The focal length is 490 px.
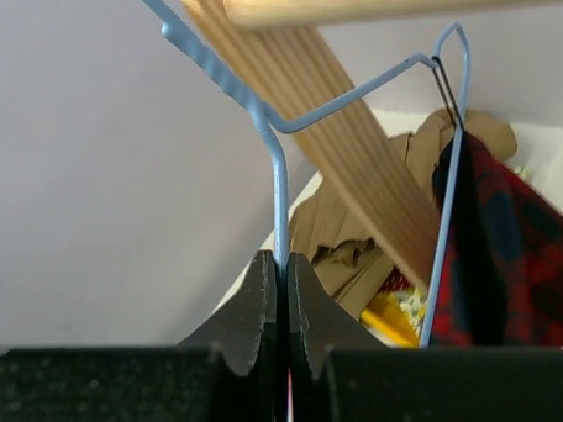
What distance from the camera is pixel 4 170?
0.72m

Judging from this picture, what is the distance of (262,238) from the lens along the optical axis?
3.455ft

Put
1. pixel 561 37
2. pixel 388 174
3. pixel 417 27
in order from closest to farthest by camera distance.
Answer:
pixel 388 174, pixel 561 37, pixel 417 27

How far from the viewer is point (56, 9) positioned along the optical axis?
71.4 centimetres

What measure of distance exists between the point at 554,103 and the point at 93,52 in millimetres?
721

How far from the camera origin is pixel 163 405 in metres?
0.03

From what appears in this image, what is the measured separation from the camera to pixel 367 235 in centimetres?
62.4

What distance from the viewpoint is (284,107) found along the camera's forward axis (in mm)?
245

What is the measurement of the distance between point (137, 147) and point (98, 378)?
849 millimetres

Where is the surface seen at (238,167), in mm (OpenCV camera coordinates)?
(-85, -88, 974)

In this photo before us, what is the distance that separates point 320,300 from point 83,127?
0.77 metres

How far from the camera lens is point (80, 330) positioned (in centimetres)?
85.6

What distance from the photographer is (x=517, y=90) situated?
2.454 ft

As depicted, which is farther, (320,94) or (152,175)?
(152,175)

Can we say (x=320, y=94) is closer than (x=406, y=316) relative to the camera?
Yes

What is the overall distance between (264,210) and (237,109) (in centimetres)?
22.6

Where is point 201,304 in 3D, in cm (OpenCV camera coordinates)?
(-16.3, 19.0, 99.7)

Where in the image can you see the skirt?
[519,256]
